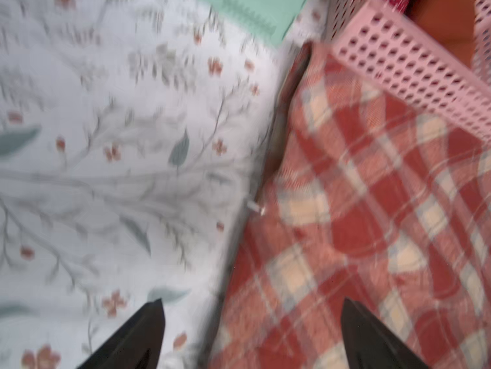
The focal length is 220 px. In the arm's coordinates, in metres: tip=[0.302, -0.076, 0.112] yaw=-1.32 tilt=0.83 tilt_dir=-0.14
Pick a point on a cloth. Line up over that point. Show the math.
Cloth: pixel (441, 12)
Going straight down, the gripper lands at: (205, 286)
Error right in the image ≈ 0.289 m
Error up in the image ≈ 0.318 m
Image right, in the arm's axes = (cos(yaw), sin(yaw)) = (cos(-1.32), sin(-1.32)) = (0.248, -0.969)
Image up, in the arm's axes = (-sin(yaw), cos(yaw)) = (0.969, 0.248)
Move = error right × image right + error up × image up = 0.289 × (0.248, -0.969) + 0.318 × (0.969, 0.248) = (0.380, -0.201) m
New position = tip + move = (0.302, -0.076) + (0.380, -0.201) = (0.682, -0.277) m
Distance to move = √(0.380² + (-0.201)²) = 0.430 m
Lined up to begin with (within 0.02 m)? 0.430 ≥ 0.02, so no
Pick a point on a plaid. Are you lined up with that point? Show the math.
Plaid: pixel (378, 228)
Going straight down, the gripper lands at: (205, 286)
Error right in the image ≈ 0.184 m
Error up in the image ≈ 0.048 m
Image right, in the arm's axes = (cos(yaw), sin(yaw)) = (cos(-1.32), sin(-1.32)) = (0.248, -0.969)
Image up, in the arm's axes = (-sin(yaw), cos(yaw)) = (0.969, 0.248)
Move = error right × image right + error up × image up = 0.184 × (0.248, -0.969) + 0.048 × (0.969, 0.248) = (0.092, -0.166) m
New position = tip + move = (0.302, -0.076) + (0.092, -0.166) = (0.394, -0.242) m
Distance to move = √(0.092² + (-0.166)²) = 0.190 m
Lined up (within 0.02 m)? 0.190 ≥ 0.02, so no
